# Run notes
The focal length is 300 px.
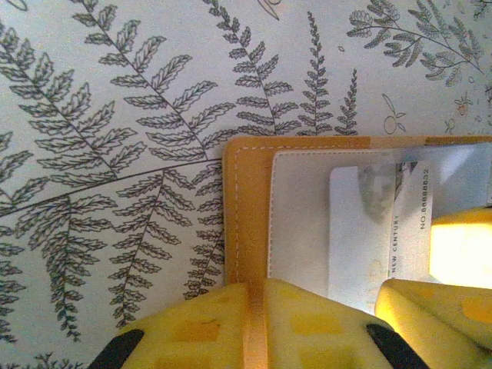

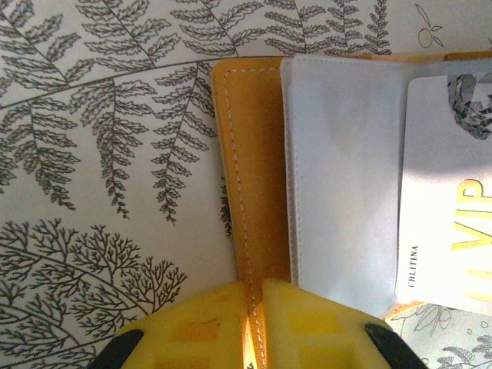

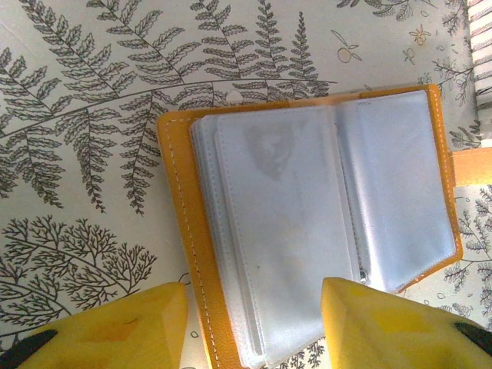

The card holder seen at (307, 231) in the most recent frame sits 124mm from the camera.
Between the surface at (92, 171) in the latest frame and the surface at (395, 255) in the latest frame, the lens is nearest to the surface at (92, 171) in the latest frame.
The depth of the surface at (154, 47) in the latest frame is 112mm.
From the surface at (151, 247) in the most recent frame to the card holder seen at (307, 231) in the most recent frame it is 62mm.
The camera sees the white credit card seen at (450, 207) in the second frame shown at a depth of 103mm.
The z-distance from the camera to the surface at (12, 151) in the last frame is 92mm.
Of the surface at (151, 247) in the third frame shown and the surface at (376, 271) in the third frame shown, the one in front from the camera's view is the surface at (151, 247) in the third frame shown.
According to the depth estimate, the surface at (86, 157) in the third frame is 101mm from the camera.
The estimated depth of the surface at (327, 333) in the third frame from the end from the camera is 63mm.
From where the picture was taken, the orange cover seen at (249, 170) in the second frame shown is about 88mm away.
